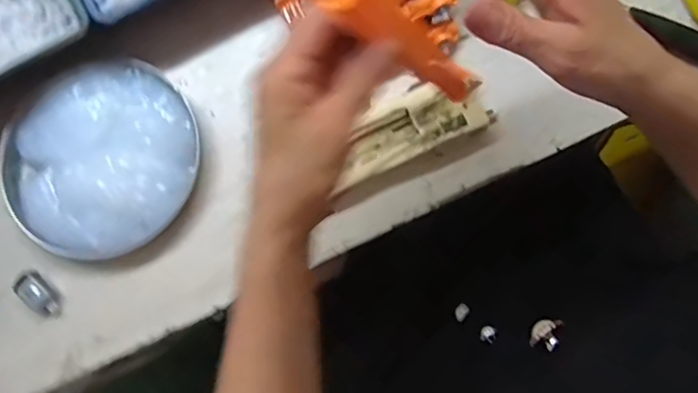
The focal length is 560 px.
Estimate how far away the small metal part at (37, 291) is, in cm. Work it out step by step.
Endpoints: (18, 276), (59, 316)
Real span ≈ 4.1 cm
Span in the image = √((59 - 18)² + (316 - 276)²) = 57 px
Depth = focal length · real span / span in the image = 560 · 4.1 / 57 = 40.3 cm
